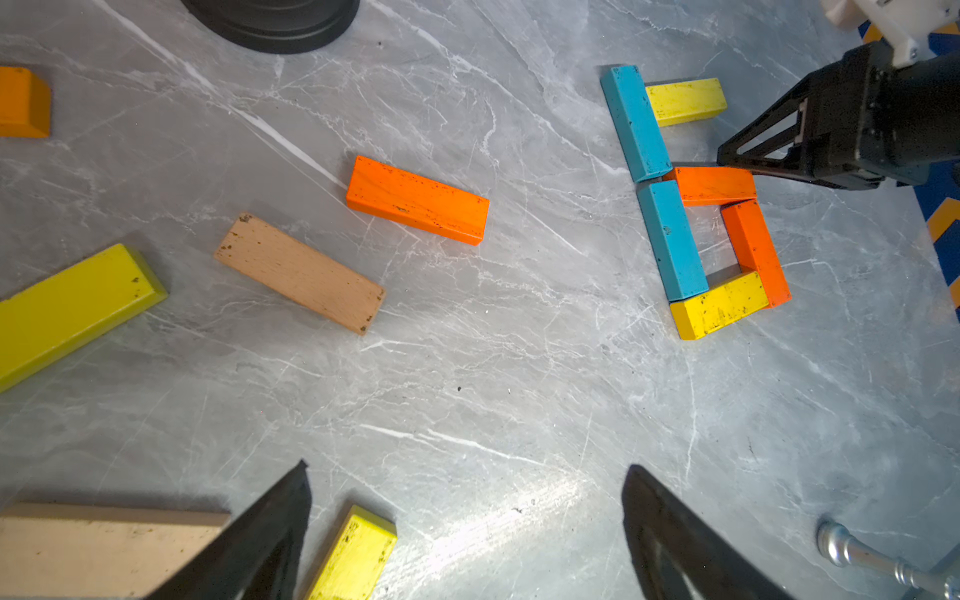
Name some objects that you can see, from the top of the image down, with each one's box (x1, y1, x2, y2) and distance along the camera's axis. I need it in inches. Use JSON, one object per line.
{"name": "blue wooden block", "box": [600, 66, 672, 182], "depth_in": 10.8}
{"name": "yellow wooden block", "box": [646, 78, 728, 127], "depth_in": 11.4}
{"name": "orange wooden block", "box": [346, 156, 489, 246], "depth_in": 8.2}
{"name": "blue wooden block", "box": [637, 181, 708, 302], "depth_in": 10.5}
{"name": "orange wooden block", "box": [721, 200, 792, 308], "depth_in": 11.4}
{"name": "plain wooden block", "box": [214, 212, 386, 336], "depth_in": 7.3}
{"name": "yellow wooden block", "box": [670, 272, 769, 340], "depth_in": 10.9}
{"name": "yellow wooden block", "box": [308, 506, 397, 600], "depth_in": 6.9}

